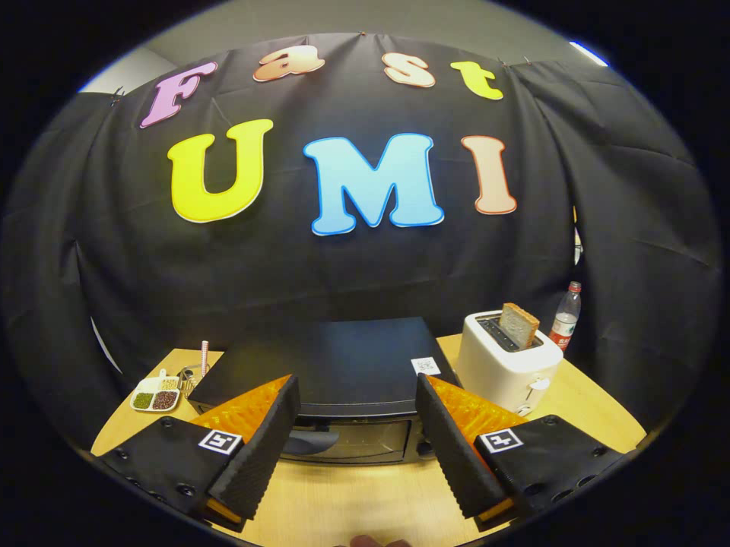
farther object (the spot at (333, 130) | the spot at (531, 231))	spot at (531, 231)
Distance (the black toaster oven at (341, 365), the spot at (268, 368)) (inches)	3.8
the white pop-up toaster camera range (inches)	11.5
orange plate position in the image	Not found.
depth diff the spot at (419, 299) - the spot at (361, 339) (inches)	12.7
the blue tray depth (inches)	Not in frame.
